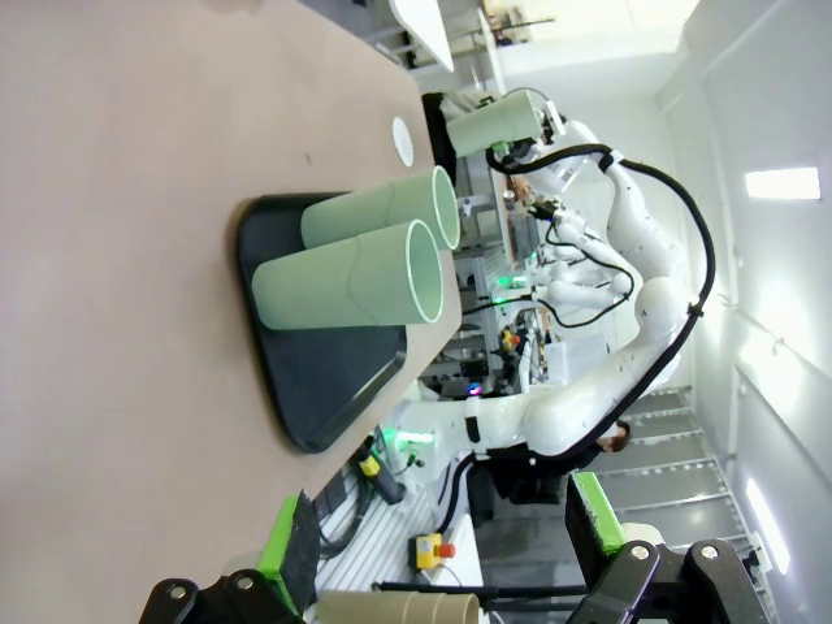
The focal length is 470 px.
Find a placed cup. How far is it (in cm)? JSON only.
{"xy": [423, 195], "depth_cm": 43.6}
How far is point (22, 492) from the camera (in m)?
0.186
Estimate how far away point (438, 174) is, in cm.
47.4
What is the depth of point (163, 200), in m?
0.321
